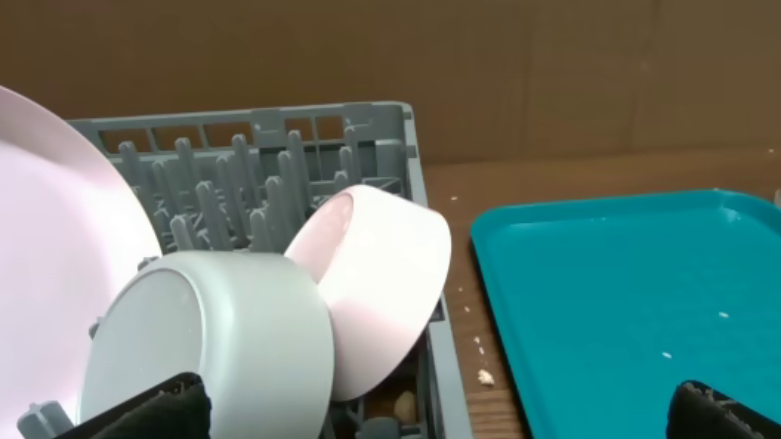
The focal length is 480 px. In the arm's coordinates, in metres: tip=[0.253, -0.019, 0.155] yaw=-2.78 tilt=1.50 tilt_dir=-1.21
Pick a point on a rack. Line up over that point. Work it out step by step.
Rack: pixel (451, 405)
Going straight down, the gripper lands: below the picture
Error right in the picture ~ 0.004 m
Error up in the picture ~ 0.051 m
Picture right, in the arm's axes = (cos(yaw), sin(yaw)) = (cos(-2.78), sin(-2.78)) = (-0.935, -0.354)
Picture up, in the arm's axes = (-sin(yaw), cos(yaw)) = (0.354, -0.935)
Move = error right * picture right + error up * picture up = 0.004 * (-0.935, -0.354) + 0.051 * (0.354, -0.935) = (0.014, -0.049) m
Target = tip + move = (0.253, -0.019) + (0.014, -0.049) = (0.267, -0.068) m
Distance to move = sqrt(0.014**2 + (-0.049)**2) = 0.051 m
Lined up before moving (within 0.02 m)? 0.051 >= 0.02, so no
